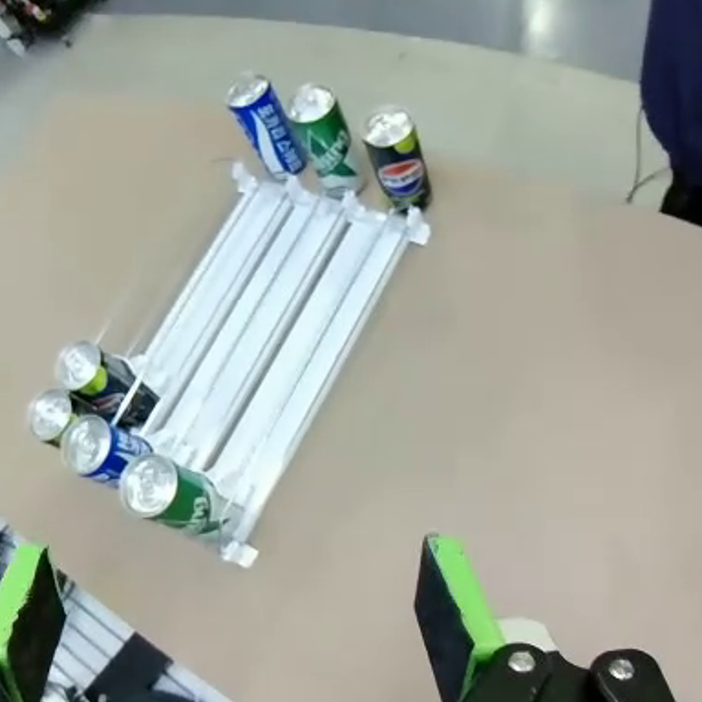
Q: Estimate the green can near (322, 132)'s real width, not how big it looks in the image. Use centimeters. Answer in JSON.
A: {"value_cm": 4.6}
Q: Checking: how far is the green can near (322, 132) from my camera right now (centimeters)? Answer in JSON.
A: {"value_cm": 62.9}
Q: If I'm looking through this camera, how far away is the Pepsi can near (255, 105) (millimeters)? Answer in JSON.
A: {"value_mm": 662}
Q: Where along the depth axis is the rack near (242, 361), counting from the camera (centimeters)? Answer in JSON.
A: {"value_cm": 68.0}
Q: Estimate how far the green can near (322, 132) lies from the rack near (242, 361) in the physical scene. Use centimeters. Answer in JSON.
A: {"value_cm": 24.4}
